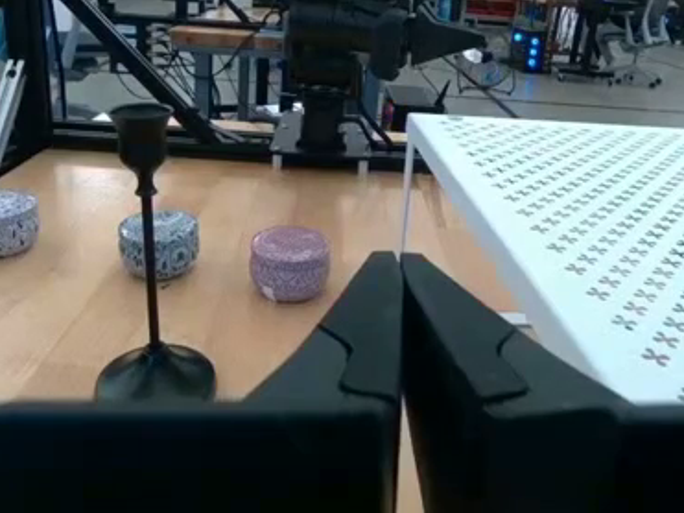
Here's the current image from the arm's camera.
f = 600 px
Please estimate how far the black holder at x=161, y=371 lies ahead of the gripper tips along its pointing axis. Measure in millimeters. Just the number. 187
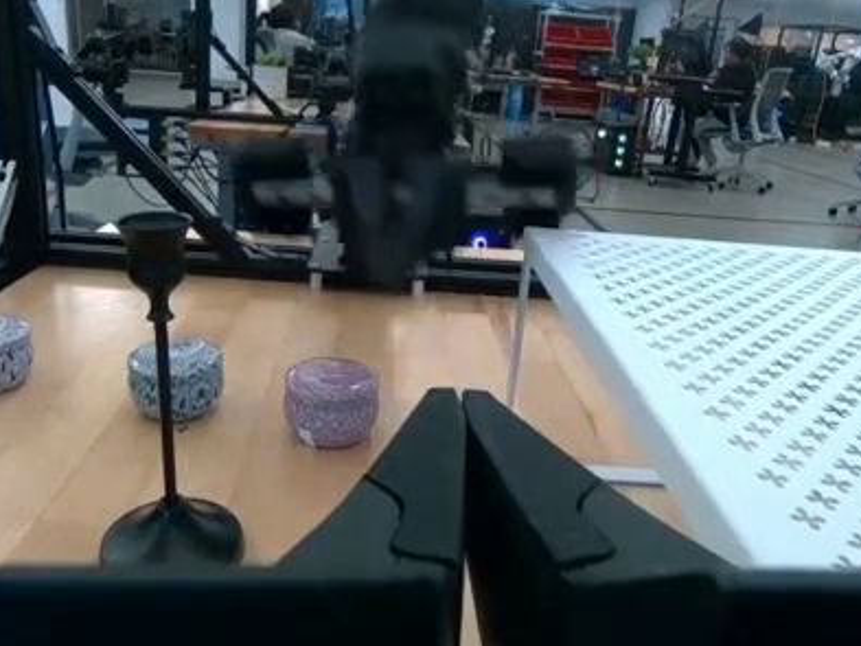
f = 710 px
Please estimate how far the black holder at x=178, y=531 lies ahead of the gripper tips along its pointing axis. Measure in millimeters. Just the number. 187
